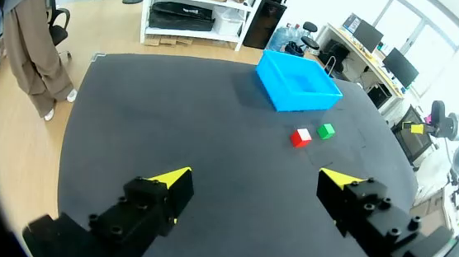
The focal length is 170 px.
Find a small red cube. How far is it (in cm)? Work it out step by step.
Pixel: (300, 137)
Opposite edges: (291, 142), (309, 133)
Apparent size = √((309 - 291)² + (142 - 133)²) = 20 px
Real size ≈ 4.4 cm
Distance from the camera = focal length · real size / apparent size = 170 · 4.4 / 20 = 37.4 cm
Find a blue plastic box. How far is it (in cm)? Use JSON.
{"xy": [297, 83], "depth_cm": 54.4}
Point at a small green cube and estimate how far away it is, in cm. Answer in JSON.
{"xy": [326, 132], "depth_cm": 41.0}
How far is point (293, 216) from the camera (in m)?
0.255
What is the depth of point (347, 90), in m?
0.726
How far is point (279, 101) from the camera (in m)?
0.412
